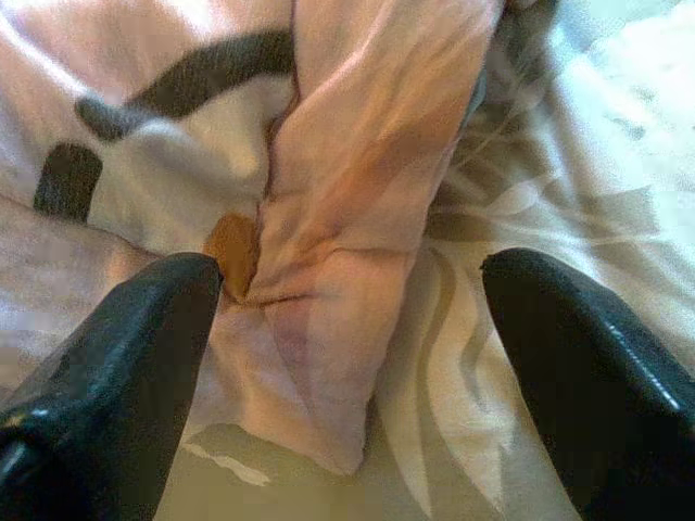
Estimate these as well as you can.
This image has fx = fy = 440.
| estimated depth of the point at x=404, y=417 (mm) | 134 |
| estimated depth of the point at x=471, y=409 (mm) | 132 |
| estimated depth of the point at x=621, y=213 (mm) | 144 |
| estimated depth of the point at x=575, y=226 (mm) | 145 |
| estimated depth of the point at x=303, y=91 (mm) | 95 |
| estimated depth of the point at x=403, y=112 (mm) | 93 |
